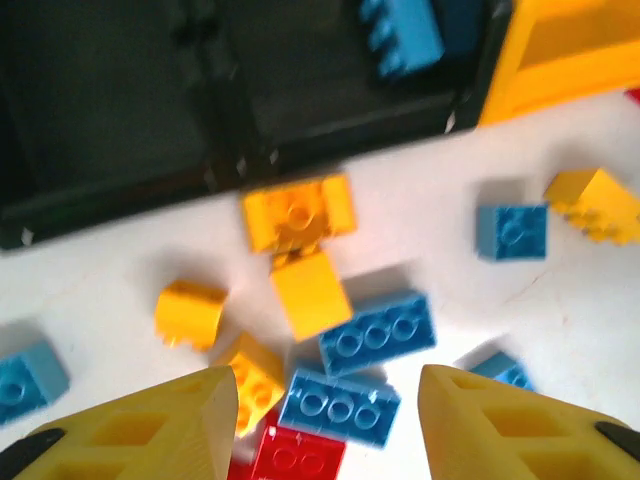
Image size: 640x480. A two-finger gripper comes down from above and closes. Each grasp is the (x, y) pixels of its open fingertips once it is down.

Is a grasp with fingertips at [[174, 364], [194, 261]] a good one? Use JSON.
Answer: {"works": true}

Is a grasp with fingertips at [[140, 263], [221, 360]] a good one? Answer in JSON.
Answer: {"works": false, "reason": "blocked"}

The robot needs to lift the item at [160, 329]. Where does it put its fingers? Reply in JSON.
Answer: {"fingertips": [[162, 370], [226, 259]]}

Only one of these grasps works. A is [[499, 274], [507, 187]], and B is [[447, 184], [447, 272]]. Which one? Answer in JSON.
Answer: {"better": "A", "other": "misses"}

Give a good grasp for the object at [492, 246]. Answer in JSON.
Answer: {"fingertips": [[452, 229], [555, 236]]}

